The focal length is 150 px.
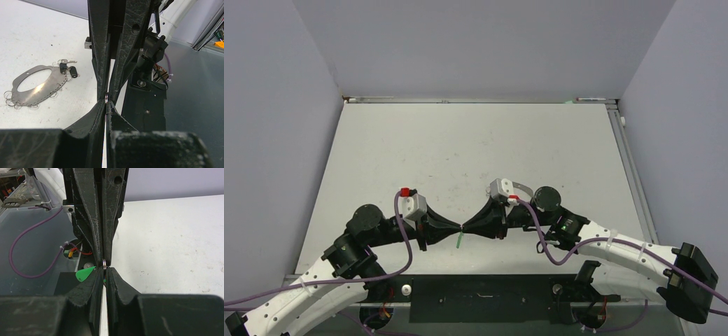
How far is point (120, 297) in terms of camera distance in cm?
7.3

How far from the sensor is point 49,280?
0.443m

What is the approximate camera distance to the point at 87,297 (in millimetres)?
75

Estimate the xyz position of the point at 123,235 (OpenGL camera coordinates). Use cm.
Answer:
(3.8, 5.7, -53.4)

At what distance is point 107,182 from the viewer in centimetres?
14.0

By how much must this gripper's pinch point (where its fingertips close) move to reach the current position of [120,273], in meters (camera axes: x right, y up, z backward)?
(0.031, -0.042, -0.286)

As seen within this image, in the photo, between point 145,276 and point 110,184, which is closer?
point 110,184

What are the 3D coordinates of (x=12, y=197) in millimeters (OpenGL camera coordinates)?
(-557, 304, -827)

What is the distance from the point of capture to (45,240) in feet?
1.849

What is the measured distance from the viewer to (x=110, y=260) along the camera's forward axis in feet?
0.479

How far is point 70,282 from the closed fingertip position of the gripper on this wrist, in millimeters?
306

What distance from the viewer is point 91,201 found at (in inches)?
5.49

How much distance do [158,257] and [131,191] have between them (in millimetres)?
346

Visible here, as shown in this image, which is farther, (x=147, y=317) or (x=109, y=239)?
(x=109, y=239)

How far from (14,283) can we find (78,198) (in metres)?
0.412

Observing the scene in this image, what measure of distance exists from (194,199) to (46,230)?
0.614 meters

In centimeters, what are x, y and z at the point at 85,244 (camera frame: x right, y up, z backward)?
(-8.5, 2.4, -47.8)

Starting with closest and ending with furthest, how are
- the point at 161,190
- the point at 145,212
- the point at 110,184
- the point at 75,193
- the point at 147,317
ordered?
the point at 147,317
the point at 110,184
the point at 75,193
the point at 145,212
the point at 161,190

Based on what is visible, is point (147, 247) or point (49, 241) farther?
point (49, 241)

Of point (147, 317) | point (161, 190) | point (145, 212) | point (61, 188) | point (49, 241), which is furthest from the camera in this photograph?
point (161, 190)

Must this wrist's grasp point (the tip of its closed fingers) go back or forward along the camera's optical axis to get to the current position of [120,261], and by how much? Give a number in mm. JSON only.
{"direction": "forward", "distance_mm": 312}

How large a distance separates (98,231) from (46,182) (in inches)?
15.14

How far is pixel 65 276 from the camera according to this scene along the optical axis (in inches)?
17.45

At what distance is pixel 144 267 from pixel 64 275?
234mm

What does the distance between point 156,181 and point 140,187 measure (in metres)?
0.065

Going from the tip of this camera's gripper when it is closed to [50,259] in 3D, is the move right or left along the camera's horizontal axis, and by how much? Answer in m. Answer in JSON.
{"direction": "left", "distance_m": 0.194}

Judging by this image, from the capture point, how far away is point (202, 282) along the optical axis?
1.275 feet
